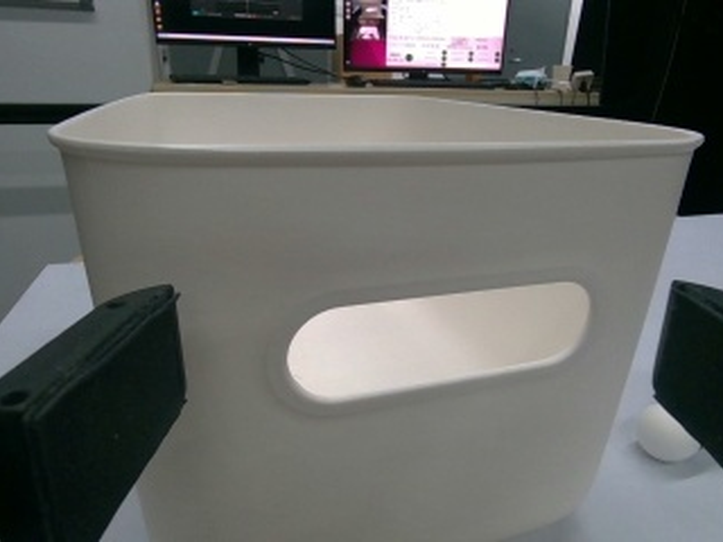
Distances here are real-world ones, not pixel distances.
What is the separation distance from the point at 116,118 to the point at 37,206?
4.227 feet

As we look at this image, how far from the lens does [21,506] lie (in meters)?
0.051

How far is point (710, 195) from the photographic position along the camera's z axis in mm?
1295

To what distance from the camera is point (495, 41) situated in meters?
1.669

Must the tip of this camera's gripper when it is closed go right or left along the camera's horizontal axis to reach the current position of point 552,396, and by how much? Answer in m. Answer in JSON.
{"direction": "right", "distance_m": 0.047}

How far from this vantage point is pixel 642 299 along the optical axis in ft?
0.486

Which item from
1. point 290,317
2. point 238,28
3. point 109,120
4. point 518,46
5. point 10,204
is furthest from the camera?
point 518,46

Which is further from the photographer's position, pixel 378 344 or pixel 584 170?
pixel 378 344

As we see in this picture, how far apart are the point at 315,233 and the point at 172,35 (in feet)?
5.648

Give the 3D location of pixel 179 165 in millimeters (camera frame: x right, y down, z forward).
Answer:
(-35, -20, 93)

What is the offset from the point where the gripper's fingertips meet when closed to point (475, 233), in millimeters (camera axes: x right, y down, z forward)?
(16, -16, 1)

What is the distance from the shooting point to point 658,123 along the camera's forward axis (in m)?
1.306

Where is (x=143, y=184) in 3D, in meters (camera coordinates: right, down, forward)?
(-0.042, -0.017, 0.095)

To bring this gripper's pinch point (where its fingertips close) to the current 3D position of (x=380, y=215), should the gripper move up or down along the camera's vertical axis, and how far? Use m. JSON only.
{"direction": "up", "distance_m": 0.019}

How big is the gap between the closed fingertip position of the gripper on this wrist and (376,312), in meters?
0.234

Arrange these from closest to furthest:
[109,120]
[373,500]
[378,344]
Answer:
[373,500] → [109,120] → [378,344]

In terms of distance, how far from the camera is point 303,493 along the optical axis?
5.25 inches

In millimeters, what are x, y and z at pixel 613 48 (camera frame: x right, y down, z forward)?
(683, -603, 1313)

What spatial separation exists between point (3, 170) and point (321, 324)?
1.246 meters

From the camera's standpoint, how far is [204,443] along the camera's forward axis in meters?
0.121

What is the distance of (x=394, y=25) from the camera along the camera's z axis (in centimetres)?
163.3

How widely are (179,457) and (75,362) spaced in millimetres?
73

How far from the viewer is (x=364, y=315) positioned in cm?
34.2

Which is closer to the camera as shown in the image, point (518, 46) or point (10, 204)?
point (10, 204)

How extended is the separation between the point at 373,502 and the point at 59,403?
0.110 metres

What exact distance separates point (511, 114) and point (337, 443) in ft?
0.583

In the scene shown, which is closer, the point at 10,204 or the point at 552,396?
the point at 552,396
